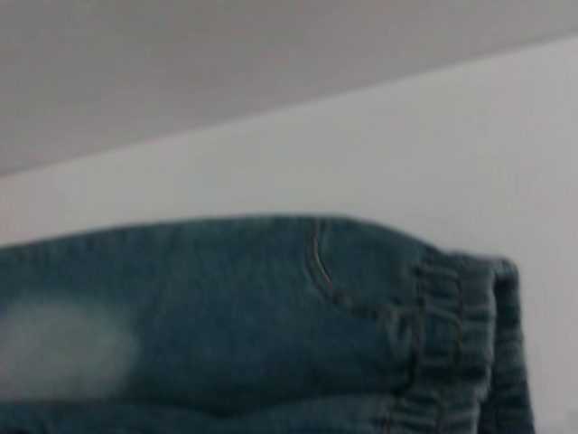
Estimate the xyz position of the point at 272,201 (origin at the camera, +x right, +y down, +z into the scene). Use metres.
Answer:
(-0.018, -0.013, 0.431)

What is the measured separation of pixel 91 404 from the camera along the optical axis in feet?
1.170

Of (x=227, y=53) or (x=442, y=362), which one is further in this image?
(x=227, y=53)

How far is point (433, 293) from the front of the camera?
1.020 ft

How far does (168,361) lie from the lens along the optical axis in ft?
1.225

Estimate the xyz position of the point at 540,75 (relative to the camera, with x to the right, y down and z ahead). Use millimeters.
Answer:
(178, -103, 400)

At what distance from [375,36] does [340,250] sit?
172 mm

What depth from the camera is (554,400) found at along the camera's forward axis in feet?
0.924

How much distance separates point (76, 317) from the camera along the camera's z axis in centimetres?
43.2

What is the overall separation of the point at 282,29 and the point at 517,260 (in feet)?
0.771

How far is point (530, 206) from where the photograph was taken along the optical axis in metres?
0.345

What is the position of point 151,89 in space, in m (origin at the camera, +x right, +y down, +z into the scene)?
(-0.123, -0.110, 0.472)

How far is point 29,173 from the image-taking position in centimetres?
57.9

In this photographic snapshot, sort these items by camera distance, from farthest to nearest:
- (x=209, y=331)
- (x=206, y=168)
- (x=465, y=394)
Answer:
1. (x=206, y=168)
2. (x=209, y=331)
3. (x=465, y=394)

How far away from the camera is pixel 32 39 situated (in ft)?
1.393

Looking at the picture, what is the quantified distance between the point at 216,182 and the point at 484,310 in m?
0.256

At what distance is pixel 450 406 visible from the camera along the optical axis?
274 mm

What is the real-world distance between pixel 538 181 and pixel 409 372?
0.151 m

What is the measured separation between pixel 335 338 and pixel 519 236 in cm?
12.9

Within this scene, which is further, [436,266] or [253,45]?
[253,45]

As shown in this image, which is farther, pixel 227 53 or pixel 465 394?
pixel 227 53

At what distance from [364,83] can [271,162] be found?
0.103 meters

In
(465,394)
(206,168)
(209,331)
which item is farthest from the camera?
(206,168)
